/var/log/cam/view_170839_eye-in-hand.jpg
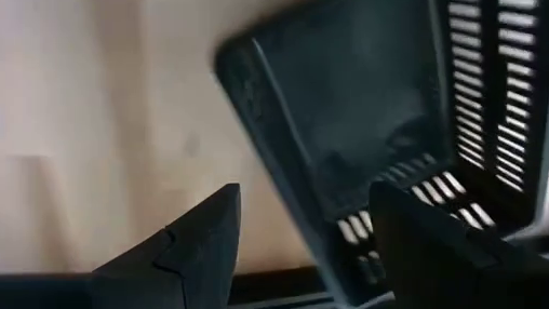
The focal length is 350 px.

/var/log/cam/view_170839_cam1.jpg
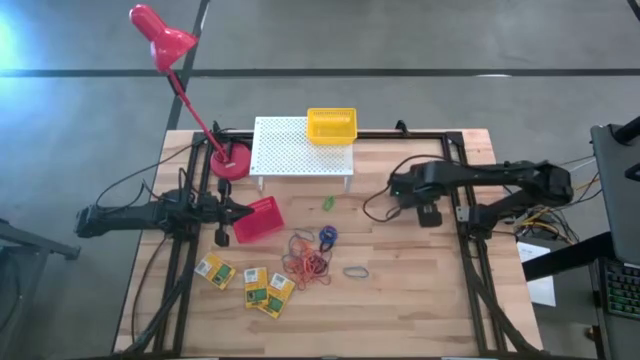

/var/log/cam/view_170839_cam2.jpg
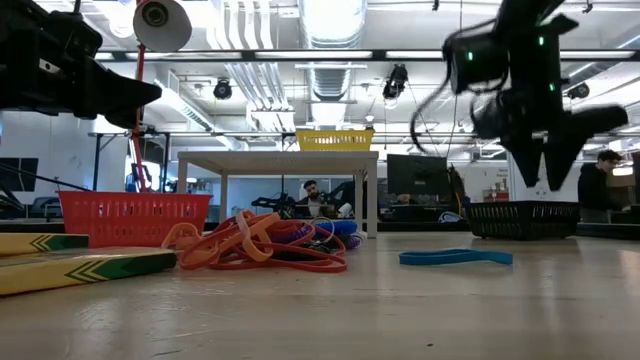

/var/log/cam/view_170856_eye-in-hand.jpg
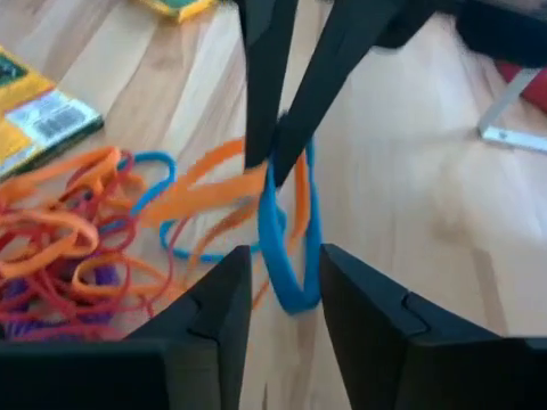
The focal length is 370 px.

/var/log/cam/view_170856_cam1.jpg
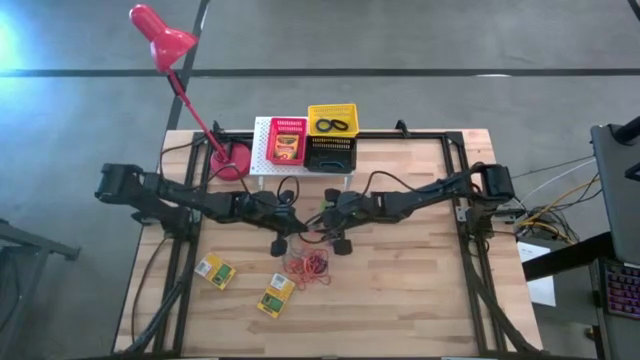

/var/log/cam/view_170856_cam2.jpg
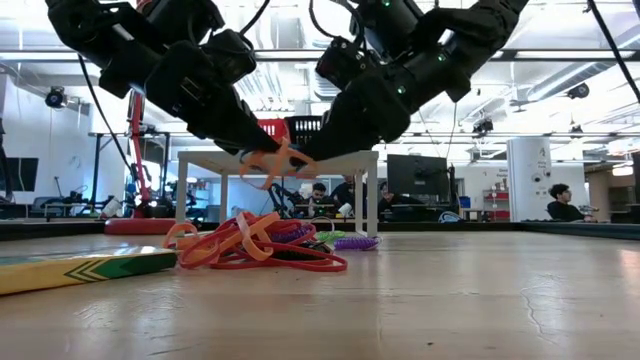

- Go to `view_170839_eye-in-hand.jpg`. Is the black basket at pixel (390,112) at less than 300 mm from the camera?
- yes
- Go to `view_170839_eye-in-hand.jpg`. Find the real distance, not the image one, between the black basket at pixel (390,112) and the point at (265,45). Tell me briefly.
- Around 78 mm, point to point.
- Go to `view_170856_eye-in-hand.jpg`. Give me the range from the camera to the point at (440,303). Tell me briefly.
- 213 mm or so.
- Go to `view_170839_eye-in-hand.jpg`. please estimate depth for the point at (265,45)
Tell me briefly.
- Somewhere near 154 mm.
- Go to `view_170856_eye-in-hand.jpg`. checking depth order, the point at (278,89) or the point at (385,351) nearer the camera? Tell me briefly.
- The point at (385,351) sits closer.
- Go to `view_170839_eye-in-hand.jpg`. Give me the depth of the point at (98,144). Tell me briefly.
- Roughly 162 mm.
